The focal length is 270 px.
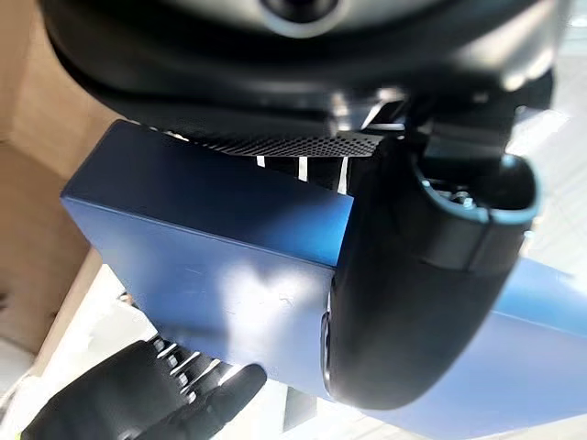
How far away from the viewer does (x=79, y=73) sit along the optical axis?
5.0 cm

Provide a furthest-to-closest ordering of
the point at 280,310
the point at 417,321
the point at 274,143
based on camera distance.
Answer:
the point at 280,310, the point at 274,143, the point at 417,321

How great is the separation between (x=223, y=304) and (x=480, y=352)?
0.364ft

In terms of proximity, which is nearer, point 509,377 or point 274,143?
point 274,143

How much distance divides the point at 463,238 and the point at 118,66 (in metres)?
0.06

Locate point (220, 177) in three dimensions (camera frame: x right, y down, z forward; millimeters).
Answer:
(-27, -17, 87)

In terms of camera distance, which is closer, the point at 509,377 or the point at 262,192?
the point at 262,192

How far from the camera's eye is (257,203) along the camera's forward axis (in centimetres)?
8.5

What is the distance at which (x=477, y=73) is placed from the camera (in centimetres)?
4.1

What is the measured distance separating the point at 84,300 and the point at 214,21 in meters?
0.37

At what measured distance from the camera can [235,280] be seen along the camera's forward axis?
100mm

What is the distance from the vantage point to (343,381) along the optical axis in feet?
0.23

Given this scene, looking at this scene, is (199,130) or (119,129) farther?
(119,129)

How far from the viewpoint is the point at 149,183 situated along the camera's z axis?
0.08m

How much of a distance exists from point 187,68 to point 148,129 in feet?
0.18

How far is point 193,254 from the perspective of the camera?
93mm

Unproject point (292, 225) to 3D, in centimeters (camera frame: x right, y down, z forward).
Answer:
(-0.4, -0.2, 8.3)

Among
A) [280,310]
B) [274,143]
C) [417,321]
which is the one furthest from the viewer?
[280,310]

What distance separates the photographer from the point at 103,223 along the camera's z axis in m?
0.09

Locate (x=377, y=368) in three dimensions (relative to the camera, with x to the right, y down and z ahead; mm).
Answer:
(16, 30, 60)

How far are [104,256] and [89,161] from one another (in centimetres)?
3.7

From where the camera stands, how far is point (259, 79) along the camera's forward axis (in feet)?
0.14

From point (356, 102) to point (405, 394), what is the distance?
6.5cm
